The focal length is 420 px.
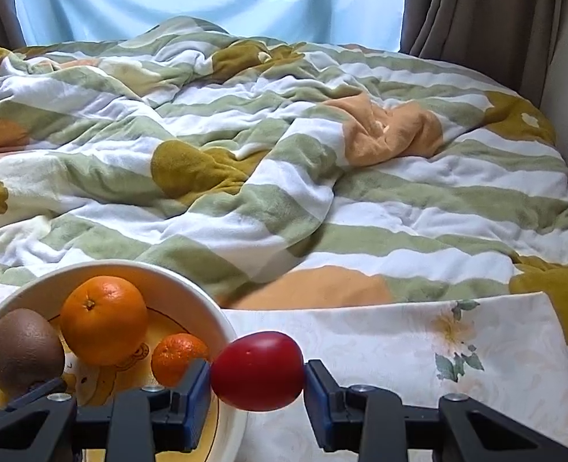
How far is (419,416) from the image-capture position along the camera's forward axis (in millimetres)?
90

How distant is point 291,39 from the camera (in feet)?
4.273

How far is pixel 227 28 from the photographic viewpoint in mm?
1280

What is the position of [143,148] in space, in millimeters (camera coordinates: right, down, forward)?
(-223, -136, 658)

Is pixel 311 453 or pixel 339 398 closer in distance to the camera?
pixel 339 398

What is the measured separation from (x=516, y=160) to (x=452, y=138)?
0.432 ft

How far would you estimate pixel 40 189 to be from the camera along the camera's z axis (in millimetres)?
626

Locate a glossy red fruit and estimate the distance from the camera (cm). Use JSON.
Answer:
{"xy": [258, 372], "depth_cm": 12.7}

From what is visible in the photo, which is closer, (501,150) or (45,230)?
(45,230)

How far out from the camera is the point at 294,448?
0.740 feet

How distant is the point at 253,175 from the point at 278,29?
2.902ft

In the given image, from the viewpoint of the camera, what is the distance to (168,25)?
1.083 metres

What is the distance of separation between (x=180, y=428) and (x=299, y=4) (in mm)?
1365

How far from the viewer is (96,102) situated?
78.2 cm

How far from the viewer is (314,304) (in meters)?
0.454

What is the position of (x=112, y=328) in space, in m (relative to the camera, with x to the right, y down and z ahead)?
(-0.099, 0.056, 0.231)

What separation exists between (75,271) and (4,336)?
70 mm
